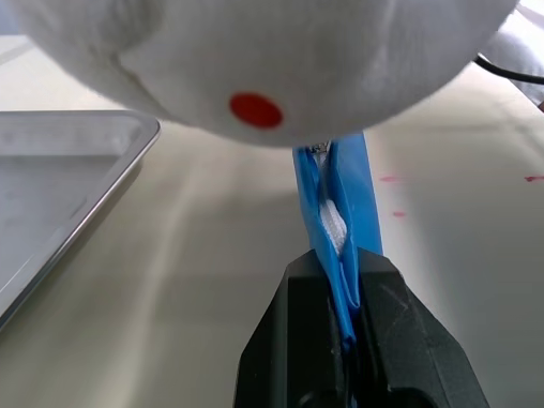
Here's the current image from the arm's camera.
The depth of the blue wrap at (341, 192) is 0.087 m.
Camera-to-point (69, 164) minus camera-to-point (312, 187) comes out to 0.217 m.
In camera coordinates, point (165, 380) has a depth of 0.150 m.
